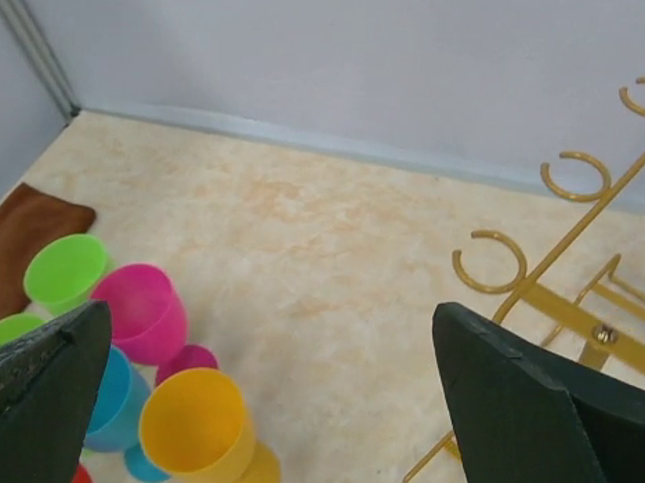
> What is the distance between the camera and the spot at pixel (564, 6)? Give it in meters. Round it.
Approximately 0.56 m.
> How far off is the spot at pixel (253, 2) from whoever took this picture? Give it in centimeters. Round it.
Approximately 69 cm.
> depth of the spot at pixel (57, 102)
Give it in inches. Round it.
Approximately 38 in.
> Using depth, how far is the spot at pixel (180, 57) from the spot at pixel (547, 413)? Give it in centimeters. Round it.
Approximately 83 cm.
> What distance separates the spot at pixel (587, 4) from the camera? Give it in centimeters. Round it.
Approximately 55 cm.
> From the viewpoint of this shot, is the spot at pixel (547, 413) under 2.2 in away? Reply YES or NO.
NO.
